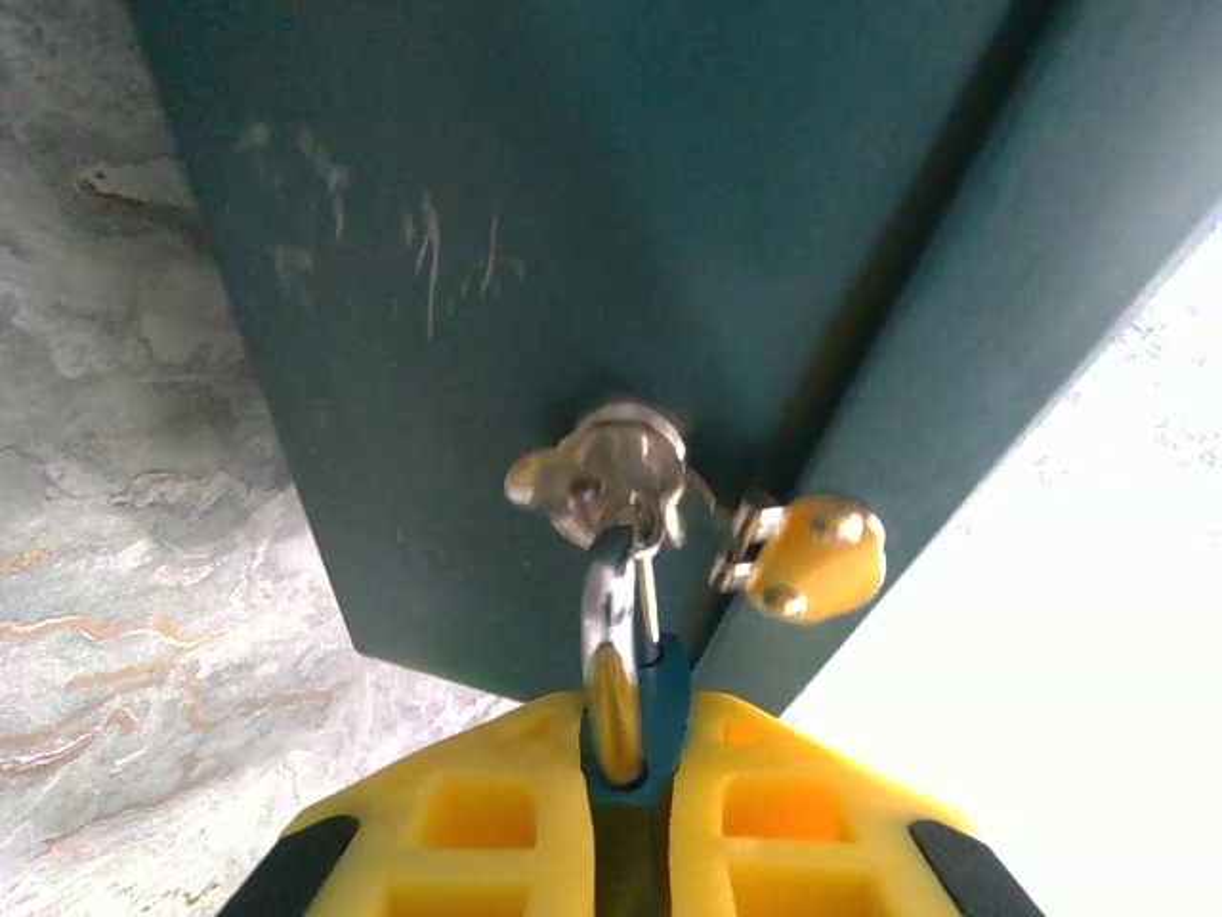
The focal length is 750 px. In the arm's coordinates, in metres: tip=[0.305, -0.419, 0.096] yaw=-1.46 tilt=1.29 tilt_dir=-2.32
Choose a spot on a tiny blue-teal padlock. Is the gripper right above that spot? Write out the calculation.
Tiny blue-teal padlock: pixel (659, 698)
Going straight down, the gripper lands at: (121, 502)
Error right in the image ≈ 0.006 m
Error up in the image ≈ 0.017 m, ignoring height (the point only appears below the landing spot because of the viewpoint)
Image right, in the arm's axes = (cos(yaw), sin(yaw)) = (cos(-1.46), sin(-1.46)) = (0.111, -0.994)
Image up, in the arm's axes = (-sin(yaw), cos(yaw)) = (0.994, 0.111)
Move = error right × image right + error up × image up = 0.006 × (0.111, -0.994) + 0.017 × (0.994, 0.111) = (0.018, -0.004) m
Target = tip + move = (0.305, -0.419) + (0.018, -0.004) = (0.323, -0.423) m
Distance to move = √(0.018² + (-0.004)²) = 0.018 m
Lined up (within 0.02 m)? 0.018 < 0.02, so yes
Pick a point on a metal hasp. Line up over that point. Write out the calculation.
Metal hasp: pixel (602, 469)
Going straight down, the gripper lands at: (121, 502)
Error right in the image ≈ 0.026 m
Error up in the image ≈ 0.021 m
Image right, in the arm's axes = (cos(yaw), sin(yaw)) = (cos(-1.46), sin(-1.46)) = (0.111, -0.994)
Image up, in the arm's axes = (-sin(yaw), cos(yaw)) = (0.994, 0.111)
Move = error right × image right + error up × image up = 0.026 × (0.111, -0.994) + 0.021 × (0.994, 0.111) = (0.024, -0.024) m
Target = tip + move = (0.305, -0.419) + (0.024, -0.024) = (0.329, -0.443) m
Distance to move = √(0.024² + (-0.024)²) = 0.034 m
Already lined up (within 0.02 m)? 0.034 ≥ 0.02, so no
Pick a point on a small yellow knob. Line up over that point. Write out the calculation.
Small yellow knob: pixel (820, 554)
Going straight down, the gripper lands at: (121, 502)
Error right in the image ≈ 0.027 m
Error up in the image ≈ 0.017 m, ignoring height (the point only appears below the landing spot because of the viewpoint)
Image right, in the arm's axes = (cos(yaw), sin(yaw)) = (cos(-1.46), sin(-1.46)) = (0.111, -0.994)
Image up, in the arm's axes = (-sin(yaw), cos(yaw)) = (0.994, 0.111)
Move = error right × image right + error up × image up = 0.027 × (0.111, -0.994) + 0.017 × (0.994, 0.111) = (0.020, -0.025) m
Target = tip + move = (0.305, -0.419) + (0.020, -0.025) = (0.325, -0.444) m
Distance to move = √(0.020² + (-0.025)²) = 0.032 m
Already lined up (within 0.02 m)? 0.032 ≥ 0.02, so no
